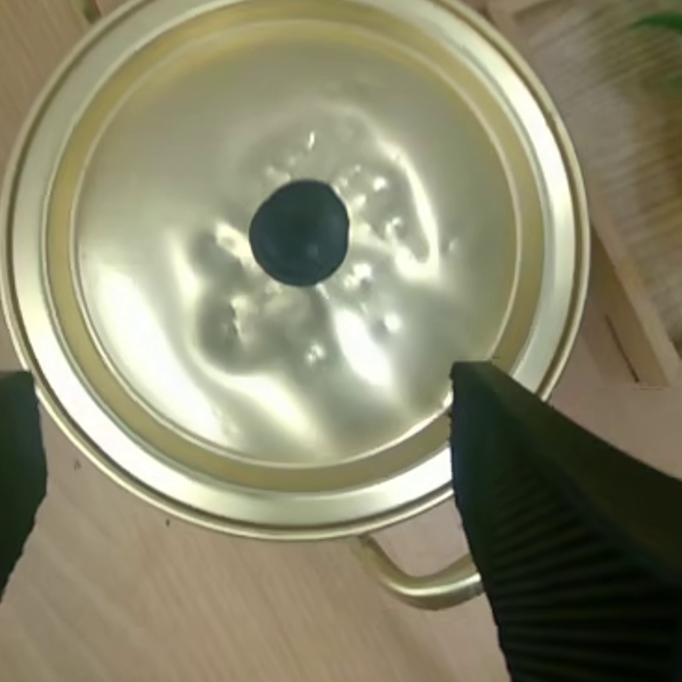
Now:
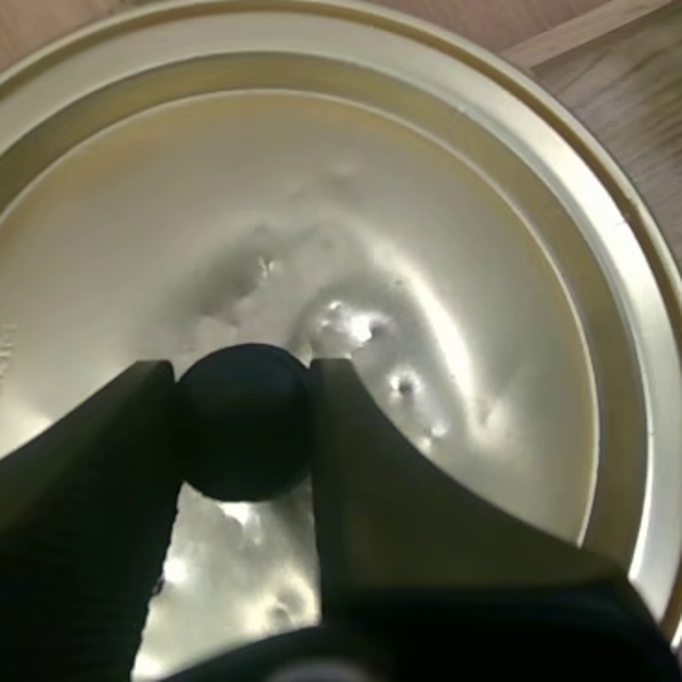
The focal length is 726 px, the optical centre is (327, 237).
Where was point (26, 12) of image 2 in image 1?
out of view
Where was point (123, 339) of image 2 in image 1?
[228, 183]
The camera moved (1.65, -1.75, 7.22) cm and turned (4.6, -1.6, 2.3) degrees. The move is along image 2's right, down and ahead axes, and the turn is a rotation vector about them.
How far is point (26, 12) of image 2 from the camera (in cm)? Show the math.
Same point in image 1: out of view, so can't triangulate
Estimated depth ~ 23.1 cm
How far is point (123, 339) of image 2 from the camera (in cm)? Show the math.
Same point in image 1: (228, 183)
Lens distortion: small
Without the rotation = (228, 183) rotated by (-4.6, 1.6, -2.3) degrees = (248, 245)
Shift in x = 248 - 123 = 125 px
Pixels from centre = 248 - 327 = -79 px
Depth = (focal length * move right - pixels from centre * move ahead) / shift = (726 * 1.65 - (-79) * 7.22) / 125 = (1197.9 - (-570.38)) / 125 = 1768.28 / 125 = 14.1 cm
